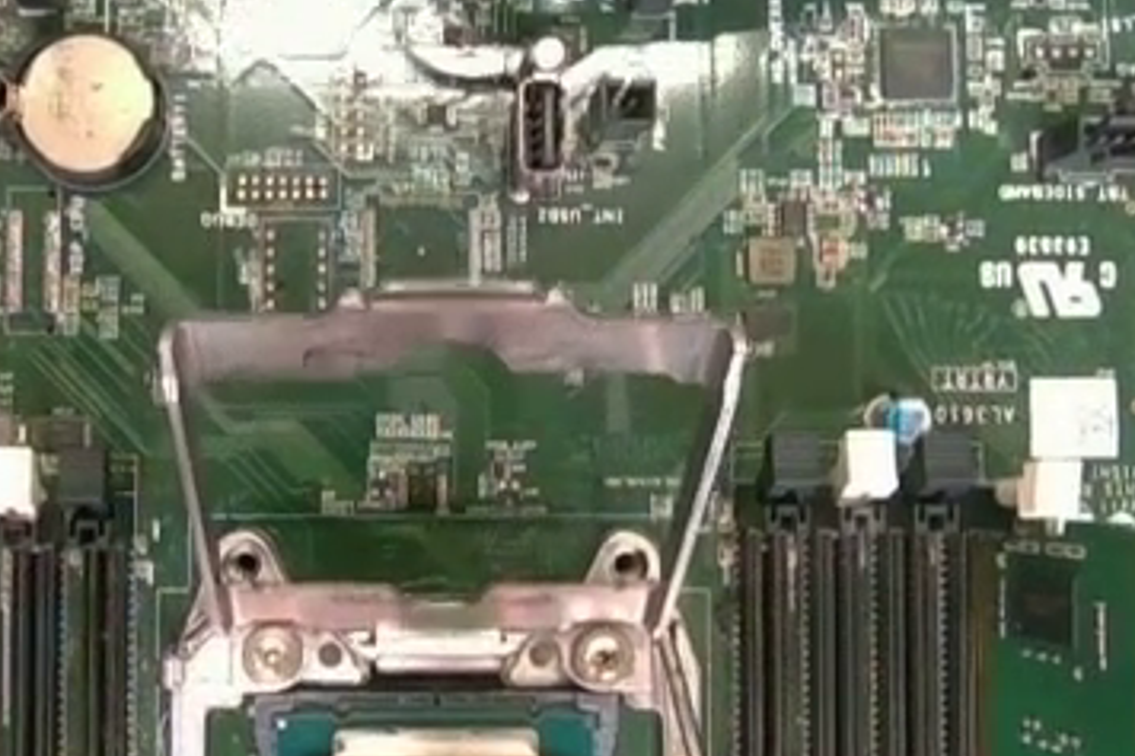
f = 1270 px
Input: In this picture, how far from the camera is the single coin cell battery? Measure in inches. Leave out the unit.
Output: 7.1
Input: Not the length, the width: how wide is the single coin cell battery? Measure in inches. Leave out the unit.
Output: 0.9
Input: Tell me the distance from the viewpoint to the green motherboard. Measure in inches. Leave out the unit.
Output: 7.3
